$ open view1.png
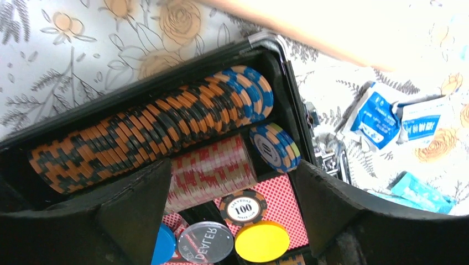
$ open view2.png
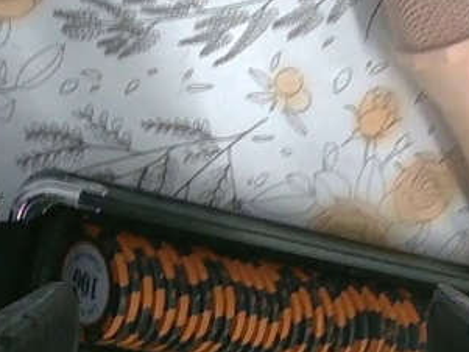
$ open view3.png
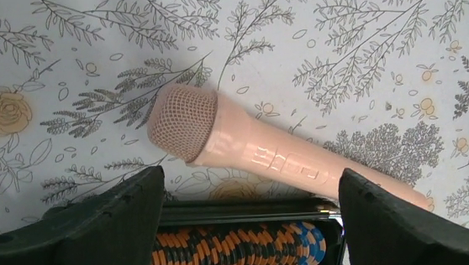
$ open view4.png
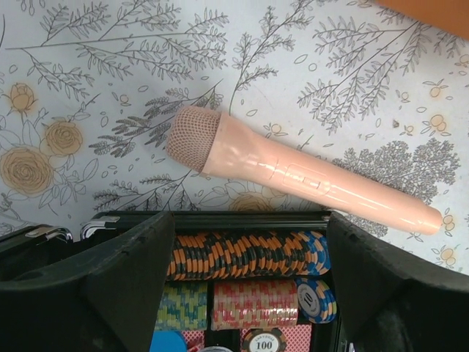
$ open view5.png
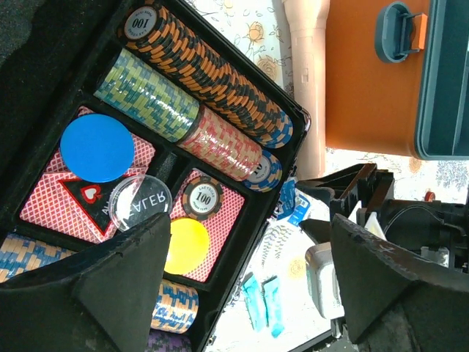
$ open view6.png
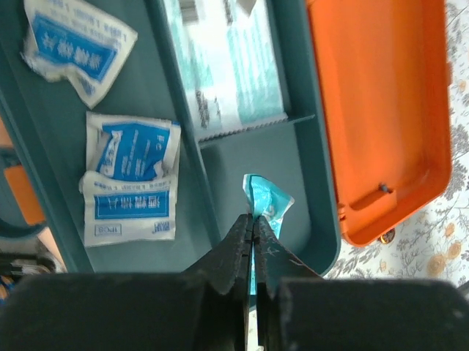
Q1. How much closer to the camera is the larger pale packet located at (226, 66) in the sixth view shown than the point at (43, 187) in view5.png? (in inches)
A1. 1.8

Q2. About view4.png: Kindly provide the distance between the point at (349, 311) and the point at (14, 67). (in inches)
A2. 10.6

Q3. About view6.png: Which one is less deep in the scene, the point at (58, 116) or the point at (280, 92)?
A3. point at (58, 116)

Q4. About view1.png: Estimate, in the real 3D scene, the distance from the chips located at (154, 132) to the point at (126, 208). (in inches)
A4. 2.5

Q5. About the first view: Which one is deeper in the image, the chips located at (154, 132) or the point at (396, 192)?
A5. point at (396, 192)

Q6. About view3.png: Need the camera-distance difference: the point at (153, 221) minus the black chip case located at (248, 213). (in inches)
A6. -4.3

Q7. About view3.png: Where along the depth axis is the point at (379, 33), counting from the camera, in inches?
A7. 10.4

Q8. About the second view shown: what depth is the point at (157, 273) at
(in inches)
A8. 8.5

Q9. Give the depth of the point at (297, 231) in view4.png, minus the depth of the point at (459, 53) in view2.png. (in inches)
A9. 1.3

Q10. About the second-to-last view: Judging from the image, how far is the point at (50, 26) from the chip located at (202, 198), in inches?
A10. 6.4

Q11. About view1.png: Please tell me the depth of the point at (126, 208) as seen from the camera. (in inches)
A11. 3.5

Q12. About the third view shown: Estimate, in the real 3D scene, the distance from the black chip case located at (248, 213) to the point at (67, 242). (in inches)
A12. 7.0

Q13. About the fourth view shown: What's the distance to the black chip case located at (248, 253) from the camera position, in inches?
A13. 9.4

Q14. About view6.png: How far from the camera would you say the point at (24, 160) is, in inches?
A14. 5.6

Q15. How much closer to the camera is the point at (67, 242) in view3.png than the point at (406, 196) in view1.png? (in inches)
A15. 6.2

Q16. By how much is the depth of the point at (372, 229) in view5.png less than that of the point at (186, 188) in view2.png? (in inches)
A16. 1.3

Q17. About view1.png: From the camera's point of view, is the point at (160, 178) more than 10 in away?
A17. no

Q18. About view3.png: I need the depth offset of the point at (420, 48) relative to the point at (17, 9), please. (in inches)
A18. 2.7

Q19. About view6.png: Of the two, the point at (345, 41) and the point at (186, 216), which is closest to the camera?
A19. point at (186, 216)

